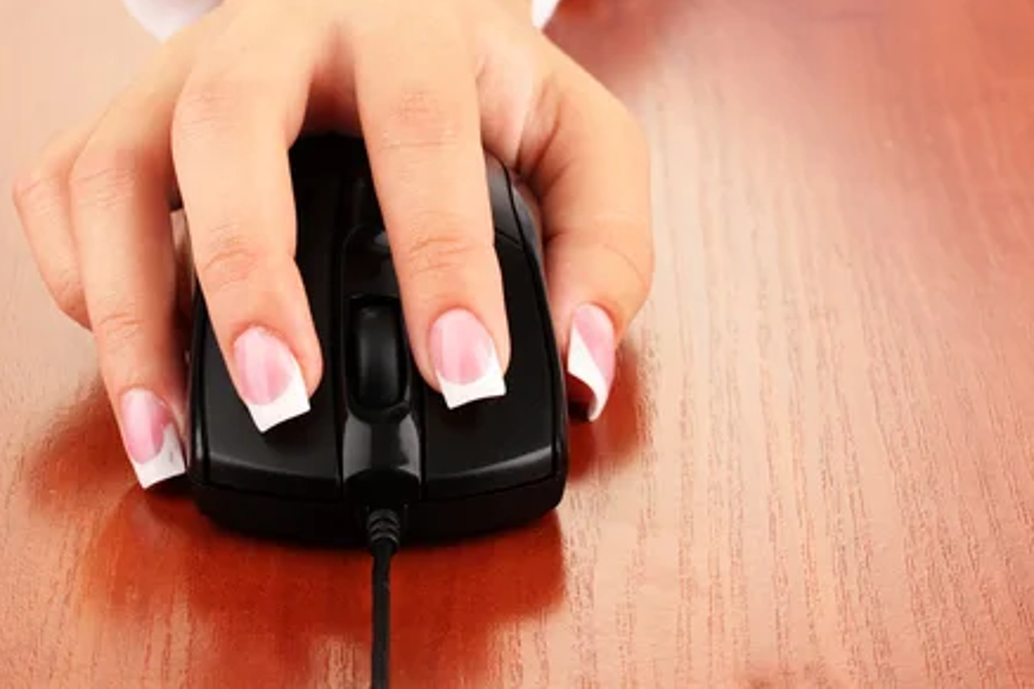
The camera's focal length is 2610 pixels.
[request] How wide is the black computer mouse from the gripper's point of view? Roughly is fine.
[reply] Roughly 7 cm
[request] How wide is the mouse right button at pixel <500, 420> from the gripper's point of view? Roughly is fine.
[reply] Roughly 2 cm
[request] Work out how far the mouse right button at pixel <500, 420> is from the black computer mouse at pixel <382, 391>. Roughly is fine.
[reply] Roughly 2 cm
